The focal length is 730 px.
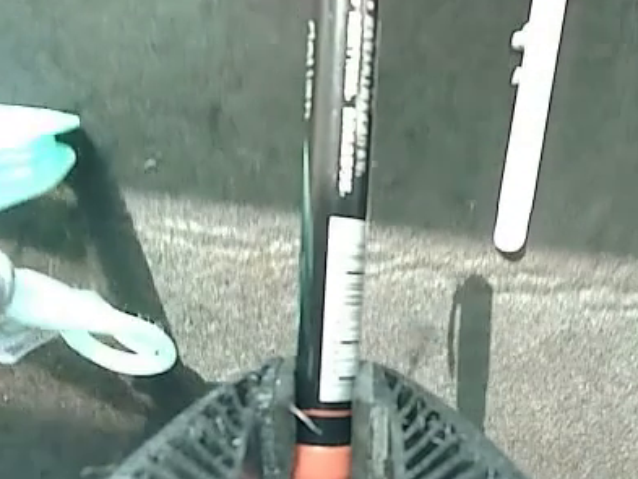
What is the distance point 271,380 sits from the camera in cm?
13.1

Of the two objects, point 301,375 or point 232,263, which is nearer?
point 301,375

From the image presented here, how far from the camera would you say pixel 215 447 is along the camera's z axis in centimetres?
11.2

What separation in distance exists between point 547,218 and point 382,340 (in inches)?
3.15

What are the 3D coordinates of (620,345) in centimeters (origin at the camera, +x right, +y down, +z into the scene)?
(11.7, 4.1, 27.4)

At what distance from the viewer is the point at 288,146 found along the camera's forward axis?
0.289 metres

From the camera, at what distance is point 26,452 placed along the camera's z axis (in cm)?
29.0

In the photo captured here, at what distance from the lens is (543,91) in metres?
0.282

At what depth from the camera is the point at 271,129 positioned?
0.290 metres

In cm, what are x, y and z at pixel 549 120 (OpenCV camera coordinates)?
(9.0, -4.6, 28.2)

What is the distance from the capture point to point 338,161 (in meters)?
0.136

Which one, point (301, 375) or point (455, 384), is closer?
point (301, 375)

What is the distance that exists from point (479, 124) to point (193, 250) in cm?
12.2

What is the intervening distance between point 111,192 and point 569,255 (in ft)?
0.589

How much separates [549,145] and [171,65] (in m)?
0.150

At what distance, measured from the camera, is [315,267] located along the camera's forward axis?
0.449 ft

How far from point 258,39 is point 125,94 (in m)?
0.056

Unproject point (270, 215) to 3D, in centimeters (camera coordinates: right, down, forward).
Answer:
(-1.9, -0.9, 28.8)

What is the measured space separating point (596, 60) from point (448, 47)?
0.189 ft

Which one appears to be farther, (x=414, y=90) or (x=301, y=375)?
(x=414, y=90)

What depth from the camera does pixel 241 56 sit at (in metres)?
0.293
